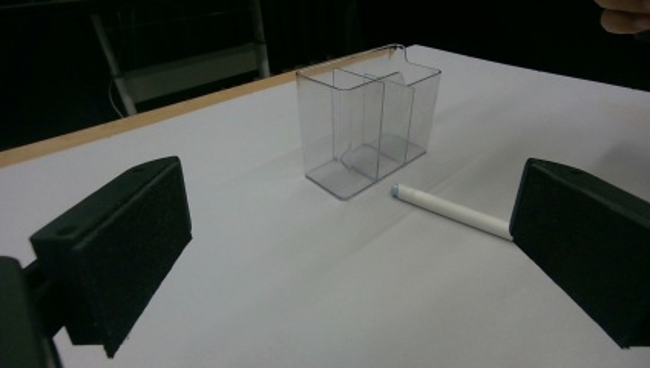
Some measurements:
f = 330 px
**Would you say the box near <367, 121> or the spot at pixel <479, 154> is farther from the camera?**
The spot at pixel <479, 154>, by depth.

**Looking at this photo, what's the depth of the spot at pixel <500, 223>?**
I'd say 254 mm.

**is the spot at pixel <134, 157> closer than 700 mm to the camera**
Yes

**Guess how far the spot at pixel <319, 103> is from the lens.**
Estimated at 273 mm.

